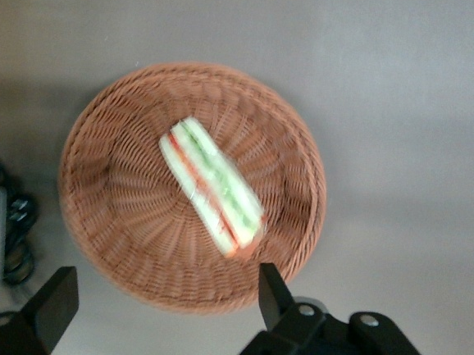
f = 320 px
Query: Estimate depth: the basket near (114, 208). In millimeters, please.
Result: Its depth is about 401 mm.
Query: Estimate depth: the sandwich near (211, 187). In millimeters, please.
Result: Its depth is about 294 mm.
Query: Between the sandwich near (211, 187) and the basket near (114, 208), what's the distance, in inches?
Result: Around 6.6 in.
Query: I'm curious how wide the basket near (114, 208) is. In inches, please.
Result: 11.4 in
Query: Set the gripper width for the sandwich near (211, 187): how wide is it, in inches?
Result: Around 2.2 in, I'd say.
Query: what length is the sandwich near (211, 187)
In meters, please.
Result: Estimated 0.148 m.
